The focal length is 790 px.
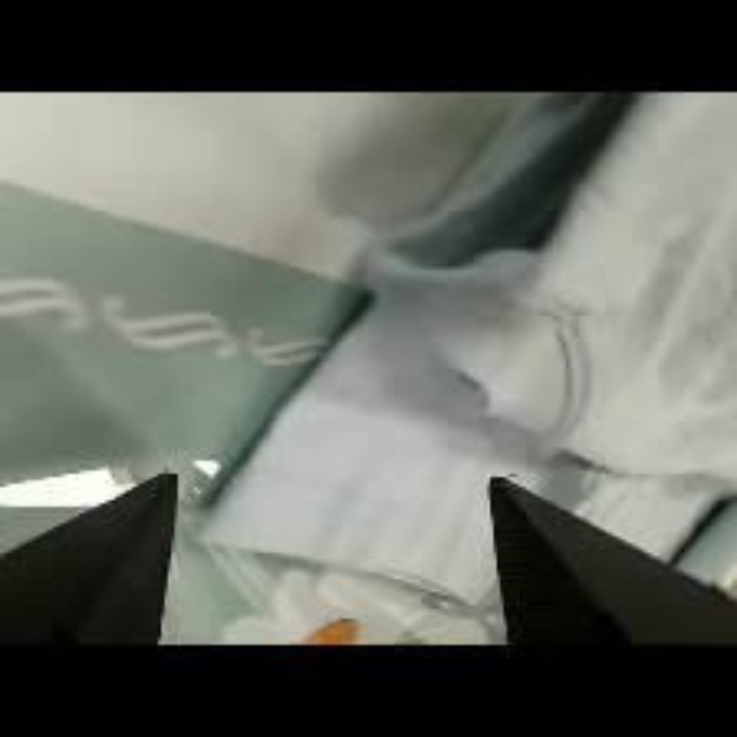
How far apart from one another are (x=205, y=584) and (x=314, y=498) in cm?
3.9

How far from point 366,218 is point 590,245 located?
98 mm

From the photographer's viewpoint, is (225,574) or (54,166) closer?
(54,166)

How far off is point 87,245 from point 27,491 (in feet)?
0.180

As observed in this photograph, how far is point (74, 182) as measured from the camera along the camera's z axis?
0.134 m

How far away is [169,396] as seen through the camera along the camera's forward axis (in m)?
0.173

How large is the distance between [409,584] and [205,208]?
0.191m

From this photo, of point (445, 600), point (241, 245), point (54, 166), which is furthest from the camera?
point (445, 600)

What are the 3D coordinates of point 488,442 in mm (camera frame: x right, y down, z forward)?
(51, 22, 279)

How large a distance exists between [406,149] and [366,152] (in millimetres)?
12

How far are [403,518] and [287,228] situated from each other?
13.1 cm

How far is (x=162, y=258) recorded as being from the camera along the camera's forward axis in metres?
0.154

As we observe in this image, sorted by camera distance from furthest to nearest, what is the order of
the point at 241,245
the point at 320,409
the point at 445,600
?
the point at 445,600 → the point at 320,409 → the point at 241,245

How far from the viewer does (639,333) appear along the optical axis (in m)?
0.311

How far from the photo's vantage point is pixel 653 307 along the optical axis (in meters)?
0.306

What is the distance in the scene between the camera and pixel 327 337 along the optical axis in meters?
0.197

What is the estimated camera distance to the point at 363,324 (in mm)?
202

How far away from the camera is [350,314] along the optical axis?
0.198m

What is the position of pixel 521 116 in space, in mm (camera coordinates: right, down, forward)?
(45, -67, 200)

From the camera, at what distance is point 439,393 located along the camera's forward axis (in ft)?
0.793

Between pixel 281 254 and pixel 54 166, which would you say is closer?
pixel 54 166

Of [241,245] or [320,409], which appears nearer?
[241,245]

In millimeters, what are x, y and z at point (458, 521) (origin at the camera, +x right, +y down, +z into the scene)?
(44, 53, 299)
